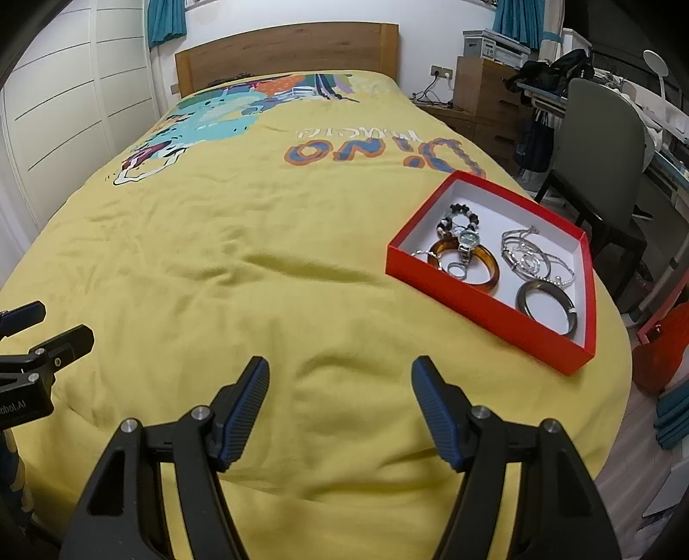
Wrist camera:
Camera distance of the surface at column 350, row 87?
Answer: 1051 millimeters
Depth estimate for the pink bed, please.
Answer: pink bed not found
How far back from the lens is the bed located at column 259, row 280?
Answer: 232 millimeters
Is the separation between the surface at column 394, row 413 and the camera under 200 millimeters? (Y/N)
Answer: Y
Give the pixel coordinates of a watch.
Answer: column 467, row 244
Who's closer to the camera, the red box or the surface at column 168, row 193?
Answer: the red box
